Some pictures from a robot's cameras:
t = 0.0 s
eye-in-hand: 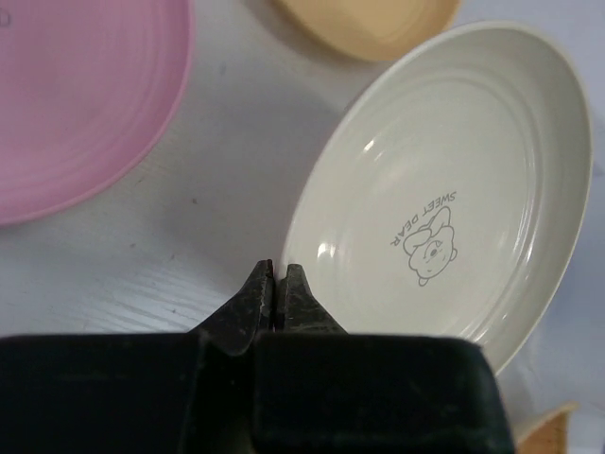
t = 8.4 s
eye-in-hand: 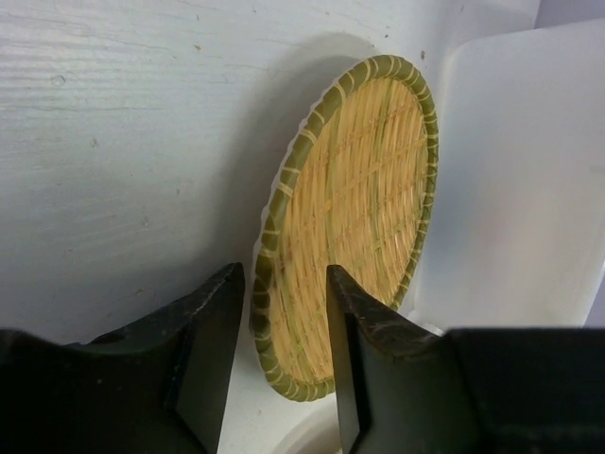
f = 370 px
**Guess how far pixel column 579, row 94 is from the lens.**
21.5cm.

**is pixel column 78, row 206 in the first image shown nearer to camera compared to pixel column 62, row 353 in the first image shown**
Nope.

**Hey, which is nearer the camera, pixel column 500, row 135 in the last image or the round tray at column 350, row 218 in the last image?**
The round tray at column 350, row 218 in the last image.

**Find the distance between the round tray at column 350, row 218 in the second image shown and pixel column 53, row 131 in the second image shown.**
14.5cm.

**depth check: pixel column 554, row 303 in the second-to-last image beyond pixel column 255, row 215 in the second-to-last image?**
Yep.

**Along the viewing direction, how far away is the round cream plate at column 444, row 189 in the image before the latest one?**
17.9cm.

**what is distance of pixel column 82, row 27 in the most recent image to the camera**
8.6cm.

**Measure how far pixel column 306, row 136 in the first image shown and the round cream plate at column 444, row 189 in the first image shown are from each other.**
10.6cm.

